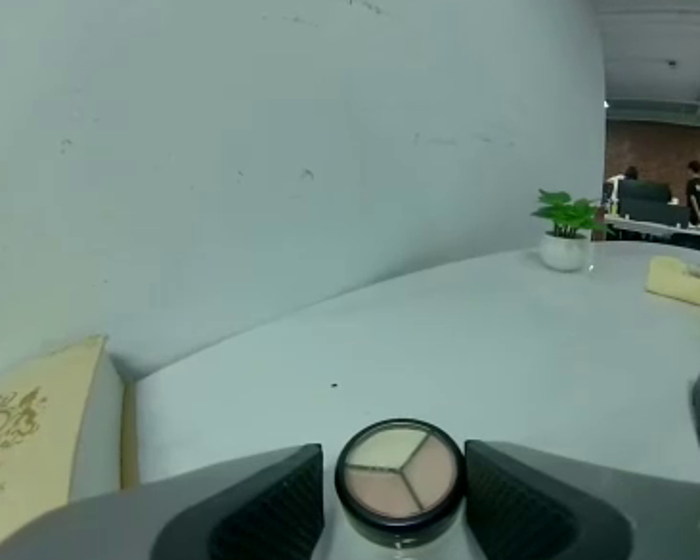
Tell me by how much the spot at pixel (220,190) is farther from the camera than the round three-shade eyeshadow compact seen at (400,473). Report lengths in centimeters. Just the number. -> 13.3
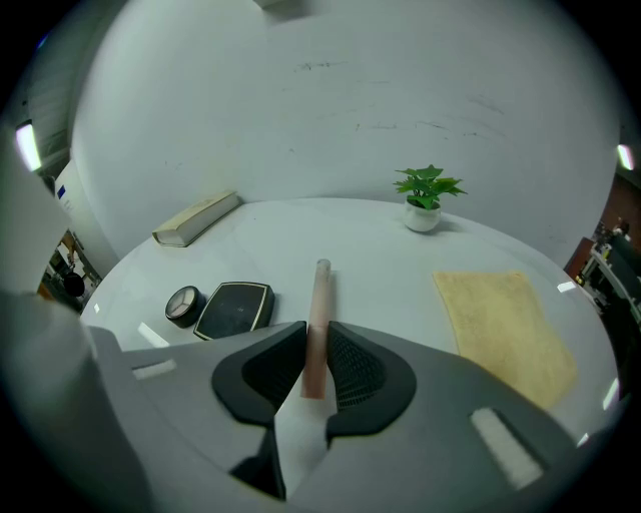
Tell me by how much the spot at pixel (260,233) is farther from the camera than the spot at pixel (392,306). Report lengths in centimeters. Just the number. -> 13.3
